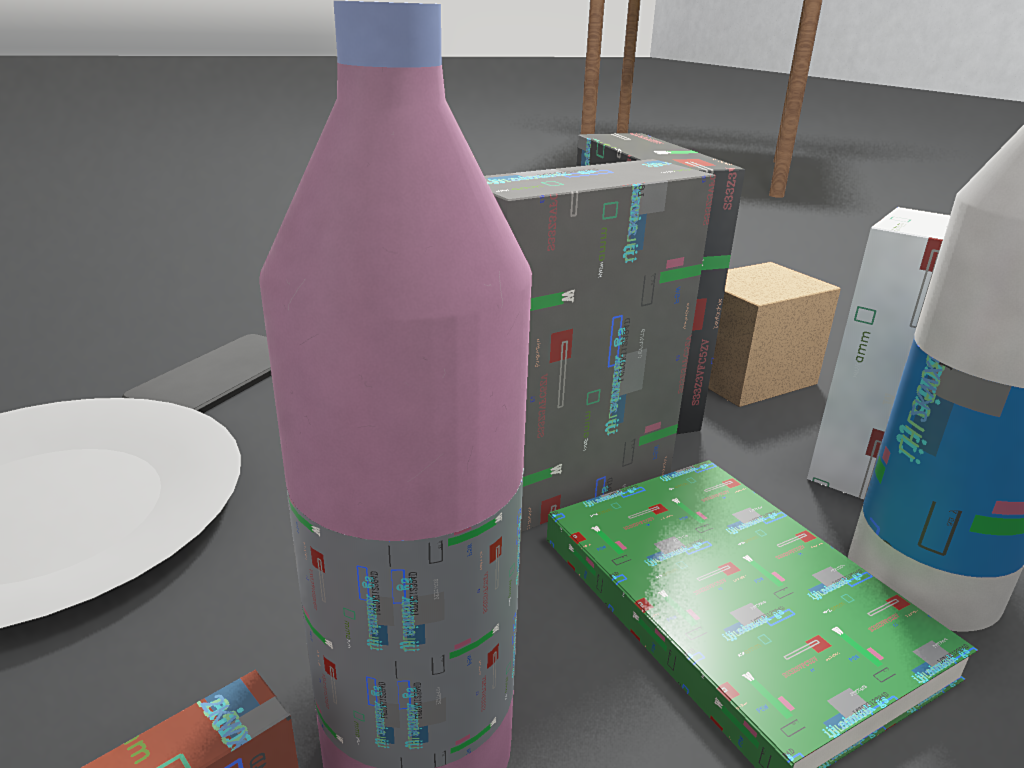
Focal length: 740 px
Query: Of the two, the spot at (950, 435) and the bottle located at (401, 410), which one is farther back?
Result: the spot at (950, 435)
Query: depth of the spot at (925, 6)
Use m.
Result: 3.591 meters
Query: The bottle located at (401, 410) is how far from the spot at (950, 435) in m?
Result: 0.307 meters
Query: Distance between the phone located at (210, 376) and the spot at (64, 625) please
Use m.
Result: 0.290 meters
Query: Where along the depth axis is the phone located at (210, 376), counting from the camera in m?
Result: 0.661 meters
